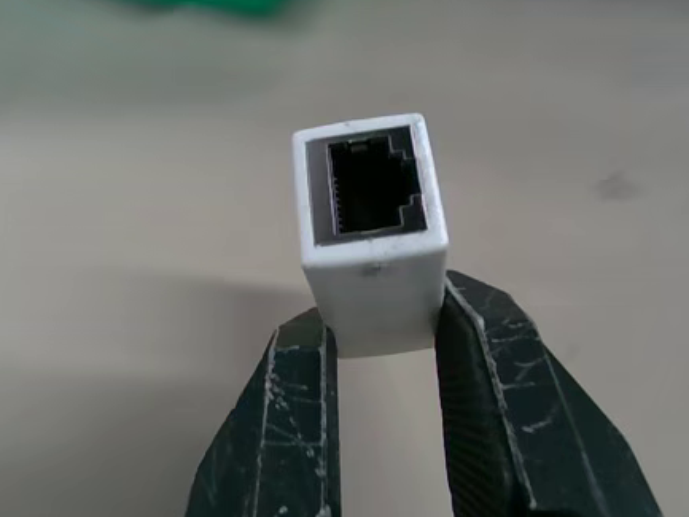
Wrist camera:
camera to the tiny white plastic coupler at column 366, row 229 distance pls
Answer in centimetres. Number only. 8.4
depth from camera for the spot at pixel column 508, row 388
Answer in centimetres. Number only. 6.7
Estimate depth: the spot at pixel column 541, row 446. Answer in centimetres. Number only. 6.1
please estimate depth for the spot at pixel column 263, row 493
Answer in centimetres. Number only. 5.9
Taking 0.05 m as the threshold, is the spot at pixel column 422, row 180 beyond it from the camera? Yes.
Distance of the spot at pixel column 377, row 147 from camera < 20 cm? Yes.
